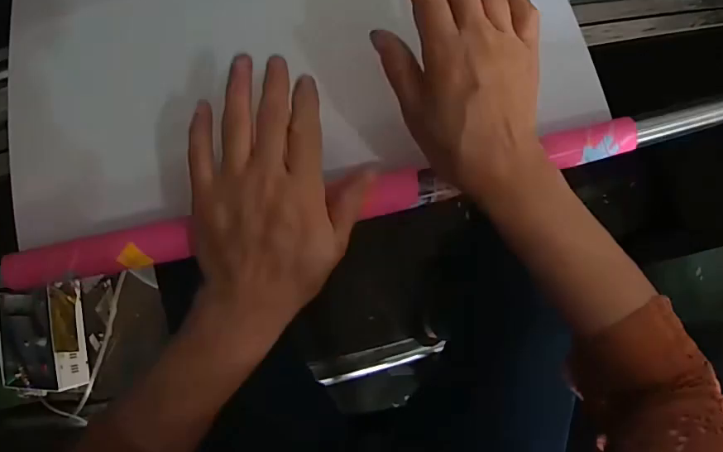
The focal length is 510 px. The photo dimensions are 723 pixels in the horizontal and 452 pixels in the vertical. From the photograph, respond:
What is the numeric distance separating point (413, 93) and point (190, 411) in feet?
0.795

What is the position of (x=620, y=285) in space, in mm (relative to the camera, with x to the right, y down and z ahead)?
(159, 41, 286)

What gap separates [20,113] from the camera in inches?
12.74

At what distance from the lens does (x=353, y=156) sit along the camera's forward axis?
338 mm

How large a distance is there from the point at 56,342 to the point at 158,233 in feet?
2.213

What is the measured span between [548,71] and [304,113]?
199 mm

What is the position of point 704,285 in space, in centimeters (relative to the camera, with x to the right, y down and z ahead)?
(95.1, 20.3, 118.2)

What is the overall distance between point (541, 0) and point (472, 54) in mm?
168

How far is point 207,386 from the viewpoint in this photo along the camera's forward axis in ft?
0.993

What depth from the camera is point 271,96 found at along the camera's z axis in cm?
29.3

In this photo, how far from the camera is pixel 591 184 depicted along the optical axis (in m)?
0.843

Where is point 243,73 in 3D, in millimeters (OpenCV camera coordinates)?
(-71, -89, 287)

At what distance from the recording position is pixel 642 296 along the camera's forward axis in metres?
0.292

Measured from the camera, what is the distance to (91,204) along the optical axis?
1.045ft

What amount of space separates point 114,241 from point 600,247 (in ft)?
1.028

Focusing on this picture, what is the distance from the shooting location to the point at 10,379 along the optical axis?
75.8 centimetres

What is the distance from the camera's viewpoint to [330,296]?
92.2 centimetres

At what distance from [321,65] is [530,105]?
0.491ft
